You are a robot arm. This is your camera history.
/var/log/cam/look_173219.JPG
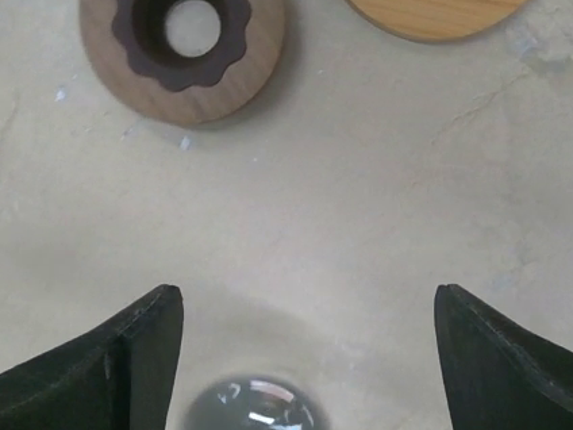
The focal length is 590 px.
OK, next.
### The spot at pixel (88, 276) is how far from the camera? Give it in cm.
33.6 centimetres.

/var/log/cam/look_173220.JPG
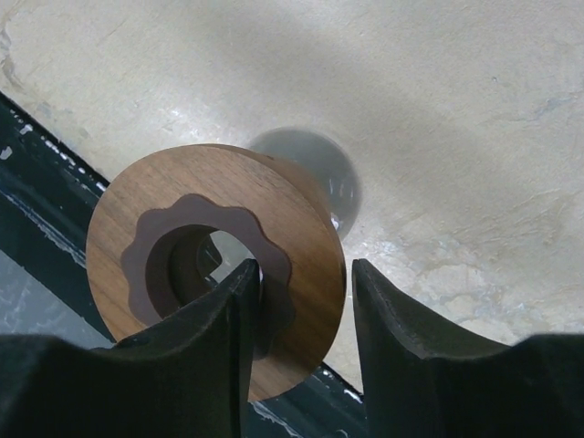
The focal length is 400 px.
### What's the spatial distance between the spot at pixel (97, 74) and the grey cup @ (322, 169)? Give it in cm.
17.5 centimetres.

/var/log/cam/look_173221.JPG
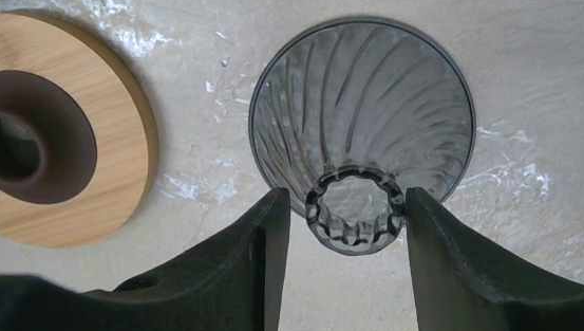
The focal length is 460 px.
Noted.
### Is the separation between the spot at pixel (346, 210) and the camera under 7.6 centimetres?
No.

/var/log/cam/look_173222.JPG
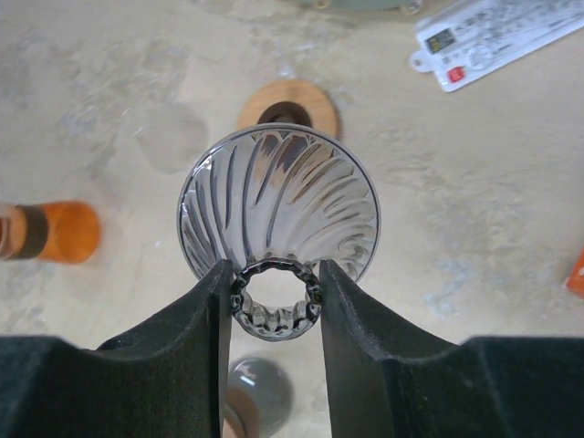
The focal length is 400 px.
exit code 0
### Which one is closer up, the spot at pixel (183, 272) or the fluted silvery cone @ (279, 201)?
The fluted silvery cone @ (279, 201).

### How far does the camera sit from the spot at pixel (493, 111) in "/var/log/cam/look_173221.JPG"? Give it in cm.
20.6 centimetres.

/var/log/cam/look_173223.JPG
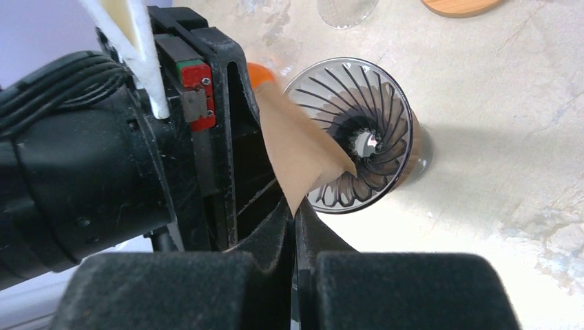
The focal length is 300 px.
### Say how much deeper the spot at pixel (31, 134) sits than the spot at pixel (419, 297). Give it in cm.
5.4 centimetres.

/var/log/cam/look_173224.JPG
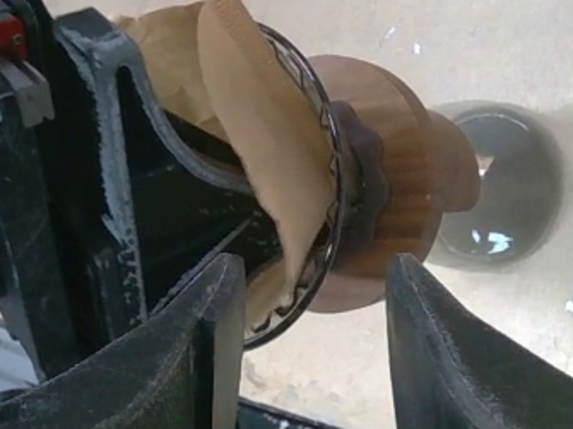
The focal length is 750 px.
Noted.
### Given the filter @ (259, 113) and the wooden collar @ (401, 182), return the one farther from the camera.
The wooden collar.

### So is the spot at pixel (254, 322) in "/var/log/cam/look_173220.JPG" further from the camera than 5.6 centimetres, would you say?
Yes.

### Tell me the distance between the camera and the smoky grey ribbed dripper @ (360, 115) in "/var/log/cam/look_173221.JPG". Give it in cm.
21.8 centimetres.

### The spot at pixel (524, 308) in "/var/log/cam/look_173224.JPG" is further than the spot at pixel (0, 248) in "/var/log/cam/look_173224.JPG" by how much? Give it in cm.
21.4 centimetres.

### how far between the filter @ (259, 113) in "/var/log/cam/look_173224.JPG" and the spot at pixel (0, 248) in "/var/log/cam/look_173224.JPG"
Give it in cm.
7.3 centimetres.

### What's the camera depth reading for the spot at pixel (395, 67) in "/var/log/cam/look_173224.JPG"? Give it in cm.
43.1 centimetres.

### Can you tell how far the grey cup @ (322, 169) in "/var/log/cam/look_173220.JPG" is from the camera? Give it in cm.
26.8 centimetres.

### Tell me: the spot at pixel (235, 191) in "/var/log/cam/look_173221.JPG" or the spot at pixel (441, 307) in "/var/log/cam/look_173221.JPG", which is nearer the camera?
The spot at pixel (441, 307) in "/var/log/cam/look_173221.JPG".

